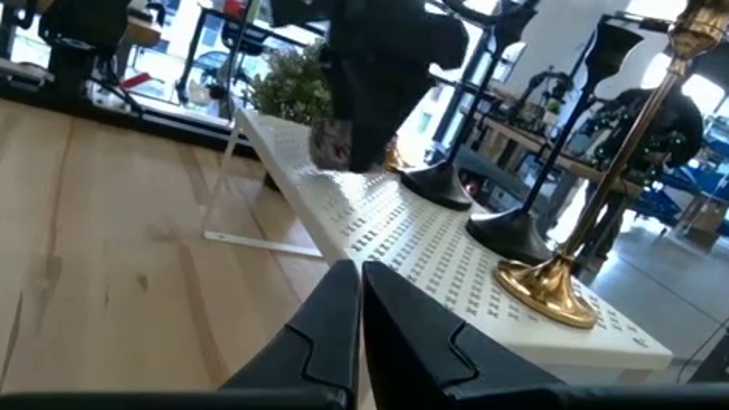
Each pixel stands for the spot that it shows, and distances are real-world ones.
Distance (the spot at pixel 216,193, the spot at pixel 619,357) = 42.3 cm
deeper of the spot at pixel 373,319 and the spot at pixel 191,64 = the spot at pixel 191,64
depth reading for the spot at pixel 298,84 = 61.1 cm
nearer the camera, the spot at pixel 619,357 or the spot at pixel 568,22 = the spot at pixel 619,357
the spot at pixel 552,260 distance from lens = 33.0 cm
the spot at pixel 216,193 camera range = 56.5 cm
straight-line distance the spot at pixel 191,64 to the spot at pixel 298,84 = 286.3 cm
